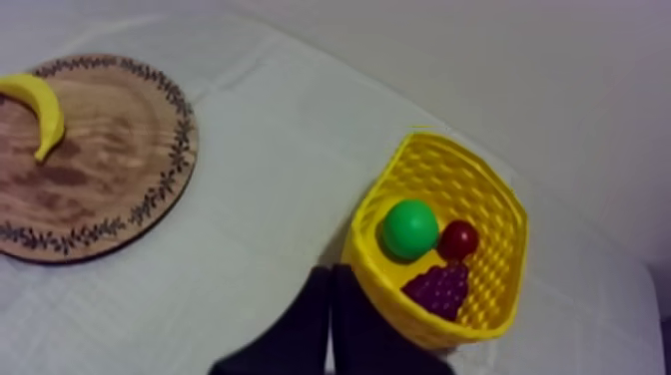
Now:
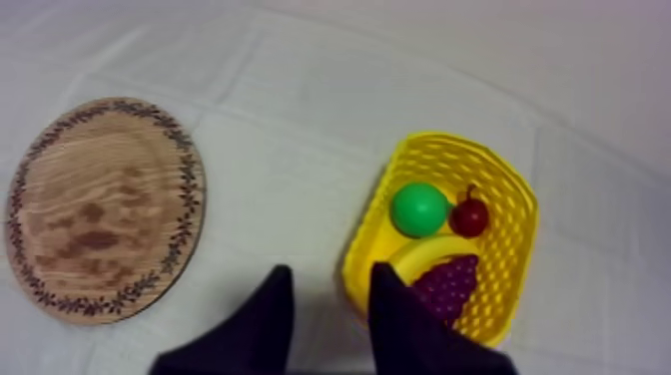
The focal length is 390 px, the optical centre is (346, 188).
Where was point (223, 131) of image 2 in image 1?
[223, 112]
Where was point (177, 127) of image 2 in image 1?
[180, 95]
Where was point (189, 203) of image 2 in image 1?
[177, 162]
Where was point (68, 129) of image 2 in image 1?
[67, 70]
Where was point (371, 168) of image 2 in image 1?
[363, 178]
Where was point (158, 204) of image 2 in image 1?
[142, 157]
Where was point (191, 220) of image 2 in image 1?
[175, 178]
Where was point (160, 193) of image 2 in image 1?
[147, 148]
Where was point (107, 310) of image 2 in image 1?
[52, 247]
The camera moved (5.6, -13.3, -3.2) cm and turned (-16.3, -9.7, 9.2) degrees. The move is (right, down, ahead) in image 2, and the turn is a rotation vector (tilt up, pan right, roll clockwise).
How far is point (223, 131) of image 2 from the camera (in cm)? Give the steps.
In image 1: (223, 112)
Lens distortion: small
Without the rotation = (223, 112) rotated by (16.3, 9.7, -9.2) degrees = (265, 10)
Disparity in y = 10 − 131 = -121 px
Pixels from centre = 10 − 188 = -178 px
Depth = (focal length × move down − pixels from centre × move ahead) ÷ disparity = (390 × (-13.3) − (-178) × (-3.2)) ÷ (-121) = (-5187 − 569.6) ÷ (-121) = -5756.6 ÷ (-121) = 47.6 cm
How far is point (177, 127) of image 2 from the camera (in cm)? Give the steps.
In image 1: (180, 95)
Lens distortion: too large to triangulate
Estimated depth ≈ 45.9 cm
